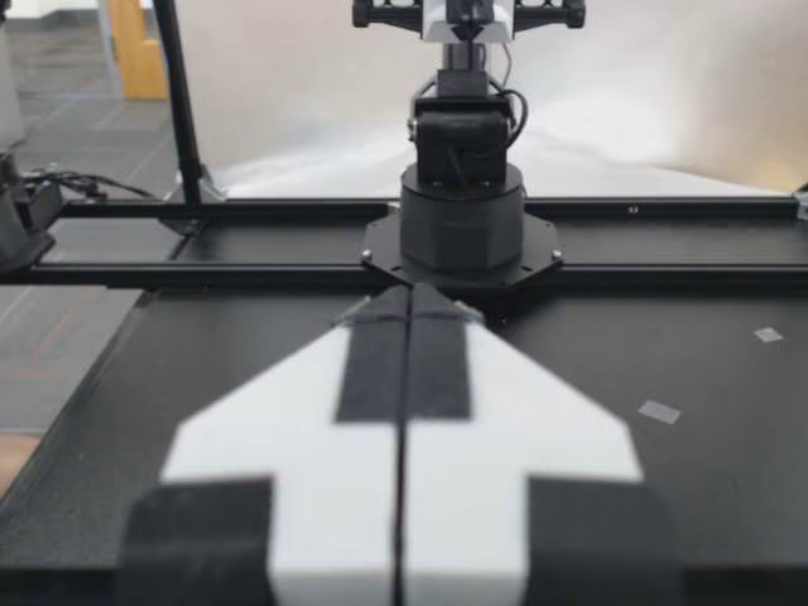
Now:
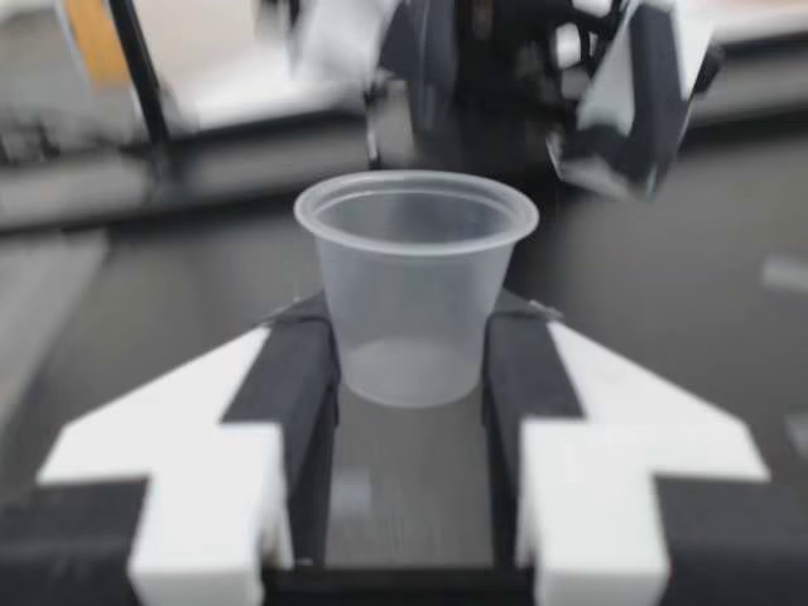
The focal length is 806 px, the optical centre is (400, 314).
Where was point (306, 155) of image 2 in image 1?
[313, 240]
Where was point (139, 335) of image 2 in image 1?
[163, 385]
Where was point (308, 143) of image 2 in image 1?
[316, 228]
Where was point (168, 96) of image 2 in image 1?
[205, 170]
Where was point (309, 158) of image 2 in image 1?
[315, 243]
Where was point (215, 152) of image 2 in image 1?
[237, 222]
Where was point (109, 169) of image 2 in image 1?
[146, 223]
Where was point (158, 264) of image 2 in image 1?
[182, 323]
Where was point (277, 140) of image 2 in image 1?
[290, 220]
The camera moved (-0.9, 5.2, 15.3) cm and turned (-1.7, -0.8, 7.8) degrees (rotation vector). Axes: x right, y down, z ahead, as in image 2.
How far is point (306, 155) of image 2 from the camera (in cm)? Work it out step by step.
Match in image 1: (313, 240)
Lens distortion: small
Corrected for the turn = (313, 240) rotated by (1.7, 0.8, -7.8) degrees = (313, 228)
Disparity in y = 228 - 155 = 73 px
Pixels from centre = 228 - 314 = -86 px
Depth = (focal length · move down - pixels from centre · move ahead) / disparity = (806 · 5.2 - (-86) · 15.3) / 73 = (4191.2 - (-1315.8)) / 73 = 5507 / 73 = 75.4 cm
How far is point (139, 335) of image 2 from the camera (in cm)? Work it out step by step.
Match in image 1: (163, 385)
Lens distortion: small
Corrected for the turn = (163, 385) rotated by (1.7, 0.8, -7.8) degrees = (186, 391)
Disparity in y = 391 - 335 = 56 px
Pixels from centre = 391 - 314 = 77 px
Depth = (focal length · move down - pixels from centre · move ahead) / disparity = (806 · 5.2 - 77 · 15.3) / 56 = (4191.2 - 1178.1) / 56 = 3013.1 / 56 = 53.8 cm
